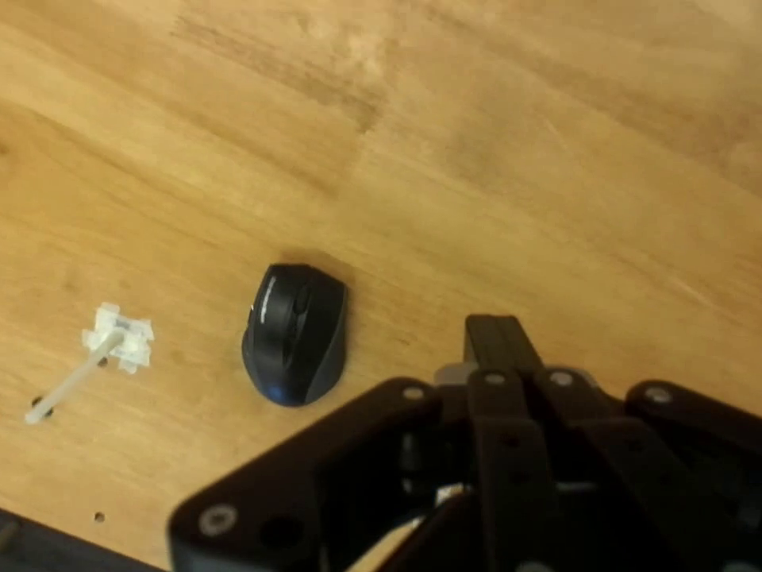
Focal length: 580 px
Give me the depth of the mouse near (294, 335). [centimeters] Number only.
37.8

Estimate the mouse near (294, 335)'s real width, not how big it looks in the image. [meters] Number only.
0.067

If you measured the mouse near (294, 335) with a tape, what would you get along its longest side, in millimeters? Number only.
101

